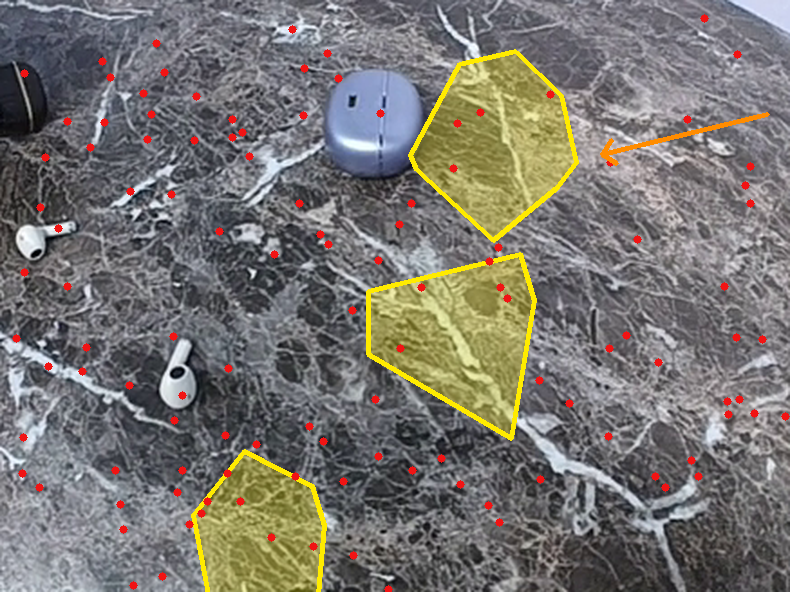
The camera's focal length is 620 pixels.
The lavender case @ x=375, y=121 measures 47 mm across.
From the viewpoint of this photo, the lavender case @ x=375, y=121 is 279 mm away.
